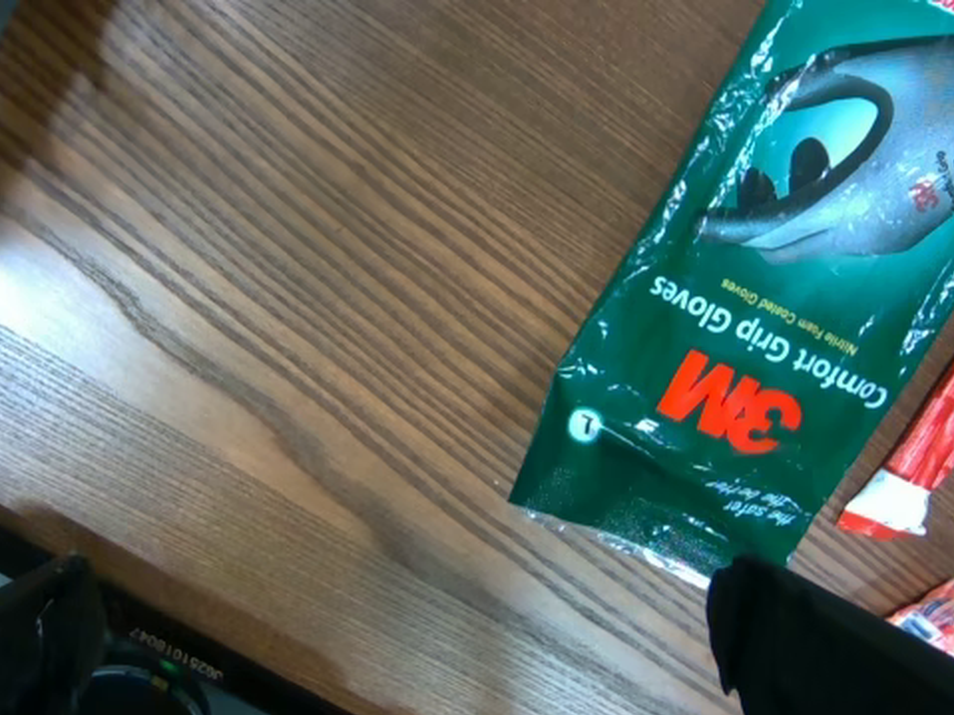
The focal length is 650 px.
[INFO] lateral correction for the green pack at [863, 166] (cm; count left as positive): -16.5
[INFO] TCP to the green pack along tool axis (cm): 17.3
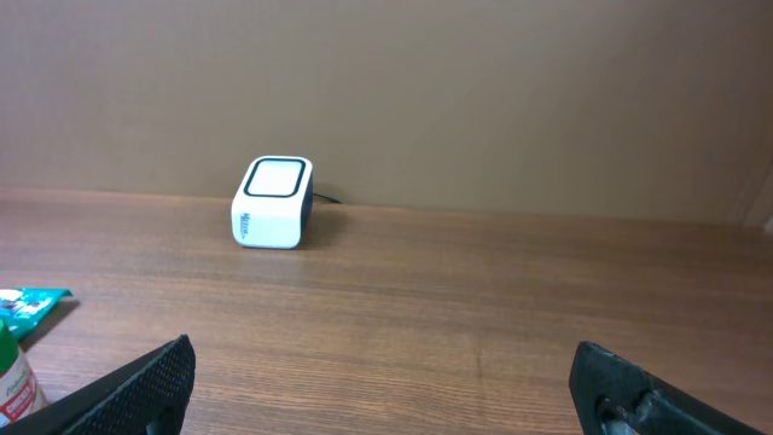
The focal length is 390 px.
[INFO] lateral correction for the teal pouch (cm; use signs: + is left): 33.9
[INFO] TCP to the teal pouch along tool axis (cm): 22.7
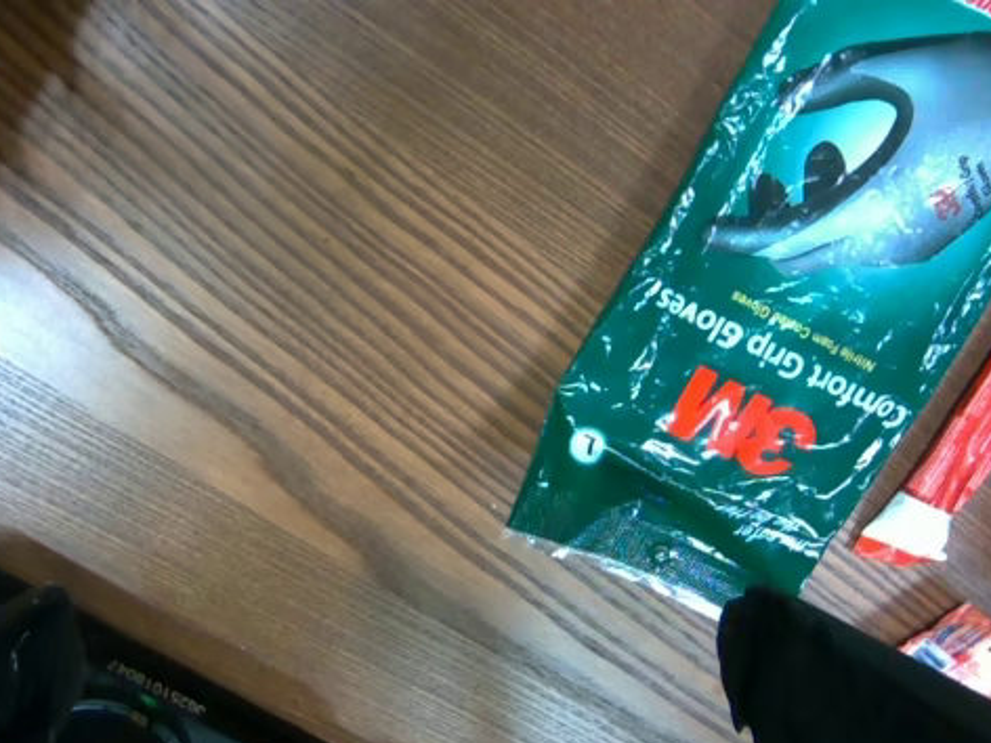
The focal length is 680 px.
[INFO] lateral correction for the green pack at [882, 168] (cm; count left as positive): -16.5
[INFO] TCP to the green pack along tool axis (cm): 17.4
